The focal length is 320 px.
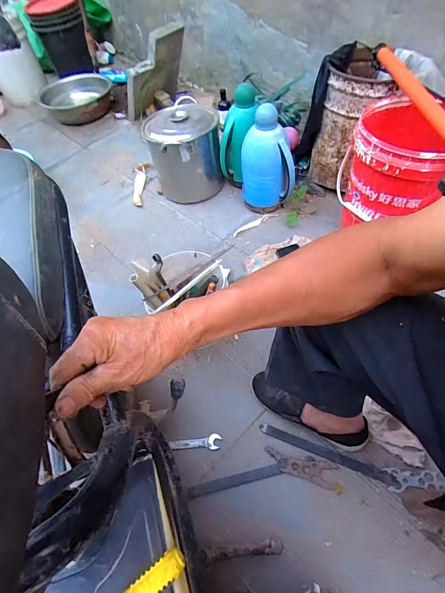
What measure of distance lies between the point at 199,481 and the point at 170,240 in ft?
2.50

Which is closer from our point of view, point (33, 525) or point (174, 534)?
point (33, 525)

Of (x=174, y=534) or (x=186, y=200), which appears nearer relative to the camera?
(x=174, y=534)

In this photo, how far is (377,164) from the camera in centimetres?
75.7

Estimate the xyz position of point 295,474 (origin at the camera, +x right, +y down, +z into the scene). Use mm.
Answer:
(157, 383, 685)

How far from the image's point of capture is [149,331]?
273 mm

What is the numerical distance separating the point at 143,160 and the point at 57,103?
2.677 feet

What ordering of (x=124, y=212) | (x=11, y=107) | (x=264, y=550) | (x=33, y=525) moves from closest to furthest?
1. (x=33, y=525)
2. (x=264, y=550)
3. (x=124, y=212)
4. (x=11, y=107)

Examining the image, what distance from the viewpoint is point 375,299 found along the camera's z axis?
12.34 inches

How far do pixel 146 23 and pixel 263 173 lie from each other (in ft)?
4.82

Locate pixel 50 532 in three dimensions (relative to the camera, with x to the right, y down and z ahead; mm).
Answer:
(-148, 203, 274)

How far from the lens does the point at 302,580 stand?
0.59 m

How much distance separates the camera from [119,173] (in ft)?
4.83

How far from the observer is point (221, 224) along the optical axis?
1165 millimetres

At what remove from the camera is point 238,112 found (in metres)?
1.04

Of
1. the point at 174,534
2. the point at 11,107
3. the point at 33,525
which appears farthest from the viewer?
the point at 11,107

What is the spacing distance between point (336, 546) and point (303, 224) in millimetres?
904

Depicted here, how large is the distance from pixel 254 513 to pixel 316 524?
0.406 feet

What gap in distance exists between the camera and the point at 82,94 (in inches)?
67.49

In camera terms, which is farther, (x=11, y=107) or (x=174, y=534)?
(x=11, y=107)

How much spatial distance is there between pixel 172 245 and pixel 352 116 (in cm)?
74.2

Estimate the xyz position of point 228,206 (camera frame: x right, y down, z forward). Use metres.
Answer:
(0.025, -0.348, 1.228)

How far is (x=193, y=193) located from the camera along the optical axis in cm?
129.4
